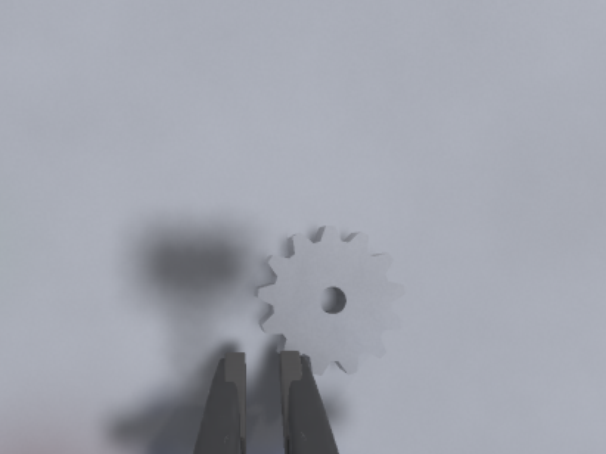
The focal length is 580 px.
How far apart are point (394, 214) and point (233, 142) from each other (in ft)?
0.160

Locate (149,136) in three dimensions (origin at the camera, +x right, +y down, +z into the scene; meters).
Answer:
(-0.041, -0.024, 0.152)

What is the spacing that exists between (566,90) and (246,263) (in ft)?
0.345

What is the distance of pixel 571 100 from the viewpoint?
6.91 inches

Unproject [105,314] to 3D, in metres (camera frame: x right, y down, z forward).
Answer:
(-0.052, 0.023, 0.147)

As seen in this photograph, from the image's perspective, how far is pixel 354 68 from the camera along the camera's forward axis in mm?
164

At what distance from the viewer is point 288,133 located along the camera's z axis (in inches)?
6.28

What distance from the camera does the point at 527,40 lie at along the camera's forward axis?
174 mm

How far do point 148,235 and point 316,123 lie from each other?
0.055 metres

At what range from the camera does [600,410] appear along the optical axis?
0.561 feet

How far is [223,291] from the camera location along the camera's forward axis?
0.504 ft

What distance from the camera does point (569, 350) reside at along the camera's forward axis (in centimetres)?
17.0

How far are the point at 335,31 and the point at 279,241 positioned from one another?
61 millimetres

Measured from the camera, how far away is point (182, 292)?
0.497ft

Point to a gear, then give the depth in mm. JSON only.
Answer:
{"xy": [351, 307], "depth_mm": 150}
